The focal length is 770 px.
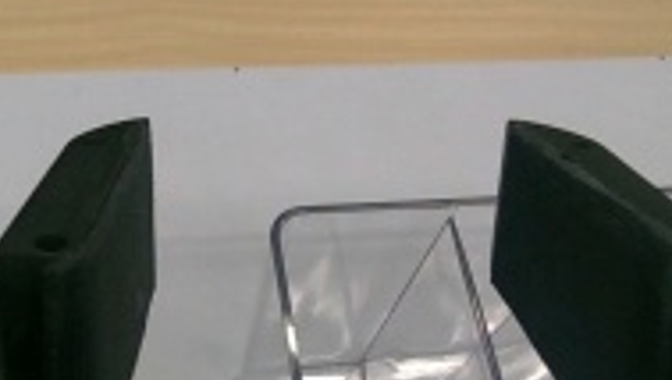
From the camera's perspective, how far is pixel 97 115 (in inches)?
11.54

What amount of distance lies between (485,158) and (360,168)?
0.173ft

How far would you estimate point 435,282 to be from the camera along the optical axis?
0.691 ft

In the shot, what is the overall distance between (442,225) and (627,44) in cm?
25.8

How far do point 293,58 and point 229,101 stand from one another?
5.3 centimetres

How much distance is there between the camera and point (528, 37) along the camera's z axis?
0.386m

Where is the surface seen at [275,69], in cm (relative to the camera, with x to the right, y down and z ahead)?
(-2.6, -5.1, 32.1)

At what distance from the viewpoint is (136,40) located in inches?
13.41

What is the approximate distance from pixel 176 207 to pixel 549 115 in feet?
0.538

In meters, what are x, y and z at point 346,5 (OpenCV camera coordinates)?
(0.004, -0.090, 0.375)

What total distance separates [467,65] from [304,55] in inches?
2.89

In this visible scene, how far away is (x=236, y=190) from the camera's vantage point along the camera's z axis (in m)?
0.287

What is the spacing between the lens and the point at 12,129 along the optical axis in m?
0.283

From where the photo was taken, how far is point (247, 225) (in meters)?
0.280

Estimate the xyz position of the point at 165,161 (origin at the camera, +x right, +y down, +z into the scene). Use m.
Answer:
(-0.065, -0.011, 0.288)

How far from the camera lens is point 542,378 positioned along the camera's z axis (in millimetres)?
269

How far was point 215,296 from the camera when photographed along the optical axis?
264mm
